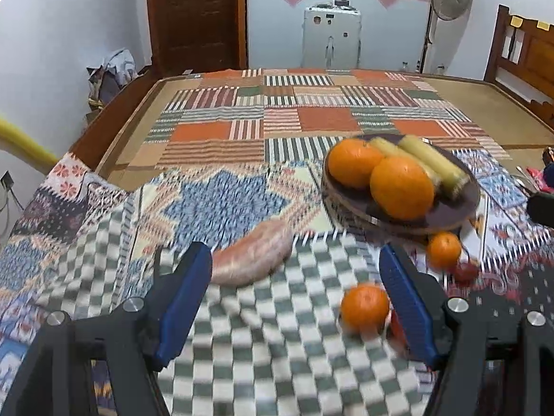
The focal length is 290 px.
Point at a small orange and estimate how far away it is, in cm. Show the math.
Location: (352, 159)
Endpoints: (340, 183), (364, 141)
Span in the image = sqrt((364 - 340)^2 + (183 - 141)^2) = 48 px
Actual span ≈ 5.4 cm
Distance = focal length * actual span / span in the image = 290 * 5.4 / 48 = 32.6 cm
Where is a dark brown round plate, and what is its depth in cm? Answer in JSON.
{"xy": [447, 215], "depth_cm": 28.6}
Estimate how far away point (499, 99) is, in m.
1.278
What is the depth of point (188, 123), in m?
0.880
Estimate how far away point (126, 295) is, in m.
0.213
